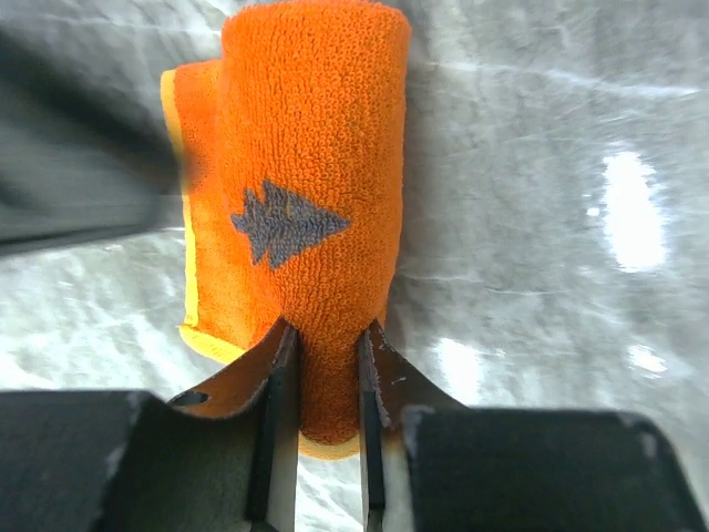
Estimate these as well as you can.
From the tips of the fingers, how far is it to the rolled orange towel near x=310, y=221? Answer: 44mm
